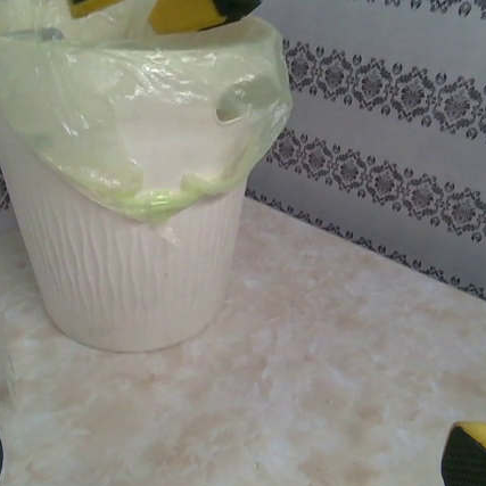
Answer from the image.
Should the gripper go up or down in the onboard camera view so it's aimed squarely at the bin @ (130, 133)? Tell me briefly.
It's up.
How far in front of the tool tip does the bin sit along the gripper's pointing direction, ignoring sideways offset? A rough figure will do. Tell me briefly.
Approximately 247 mm.
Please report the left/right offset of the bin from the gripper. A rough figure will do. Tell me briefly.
It's 62 mm to the left.
